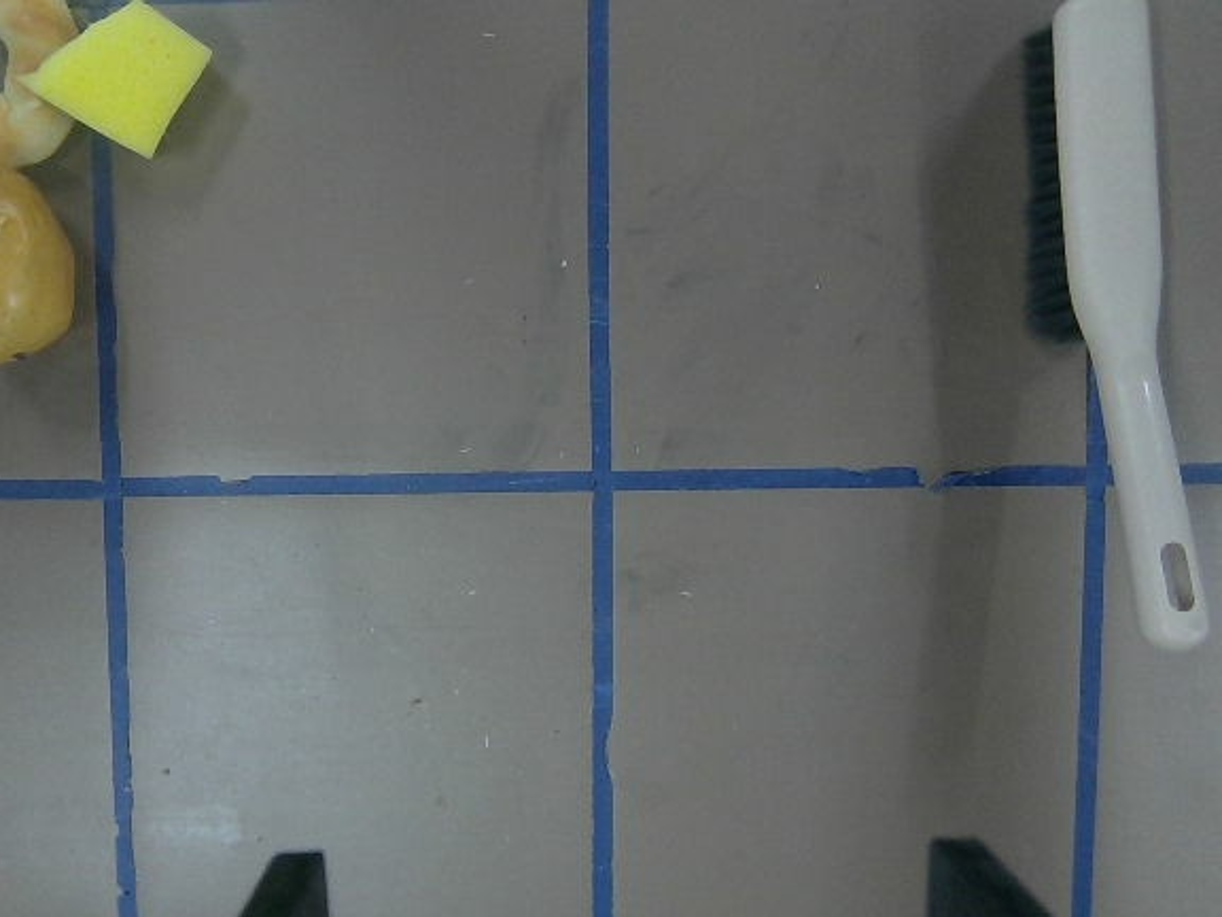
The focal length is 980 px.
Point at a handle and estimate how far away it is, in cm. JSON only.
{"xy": [1163, 557], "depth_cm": 40.2}
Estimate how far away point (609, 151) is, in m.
0.47
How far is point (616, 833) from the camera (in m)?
0.49
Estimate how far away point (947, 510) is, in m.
0.48
